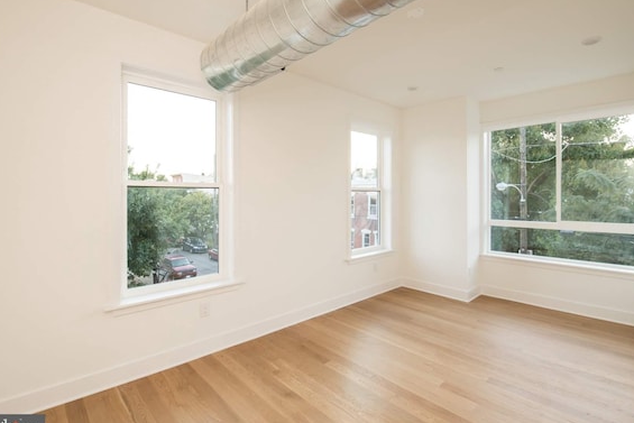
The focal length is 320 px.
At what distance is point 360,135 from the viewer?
172 inches

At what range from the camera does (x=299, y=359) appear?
274 cm

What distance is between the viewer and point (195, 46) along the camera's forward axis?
2.68 metres

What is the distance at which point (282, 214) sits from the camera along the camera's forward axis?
335 centimetres

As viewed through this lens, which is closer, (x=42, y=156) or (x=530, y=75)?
(x=42, y=156)

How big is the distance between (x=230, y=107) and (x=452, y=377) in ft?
9.62

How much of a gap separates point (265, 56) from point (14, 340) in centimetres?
238

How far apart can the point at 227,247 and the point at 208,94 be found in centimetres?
140

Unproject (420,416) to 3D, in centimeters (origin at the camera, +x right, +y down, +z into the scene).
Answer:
(65, 128, 202)

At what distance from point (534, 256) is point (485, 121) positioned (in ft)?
6.33

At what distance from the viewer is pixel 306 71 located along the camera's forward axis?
10.9 feet

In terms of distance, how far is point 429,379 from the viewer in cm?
241

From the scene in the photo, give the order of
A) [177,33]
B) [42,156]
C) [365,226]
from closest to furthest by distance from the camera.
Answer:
[42,156]
[177,33]
[365,226]

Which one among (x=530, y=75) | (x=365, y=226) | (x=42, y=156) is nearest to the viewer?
(x=42, y=156)

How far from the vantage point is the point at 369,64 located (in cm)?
312

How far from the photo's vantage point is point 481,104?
4.35m

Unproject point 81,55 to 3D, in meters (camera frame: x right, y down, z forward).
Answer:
(-1.62, -1.08, 2.20)

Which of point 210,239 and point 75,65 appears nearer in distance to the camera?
point 75,65

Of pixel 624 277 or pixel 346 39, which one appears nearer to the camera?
pixel 346 39

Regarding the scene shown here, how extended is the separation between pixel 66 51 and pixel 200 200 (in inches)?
54.5

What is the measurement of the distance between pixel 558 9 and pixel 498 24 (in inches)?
14.6

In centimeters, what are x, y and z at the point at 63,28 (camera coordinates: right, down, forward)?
(-169, -123, 213)

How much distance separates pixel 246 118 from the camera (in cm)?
301
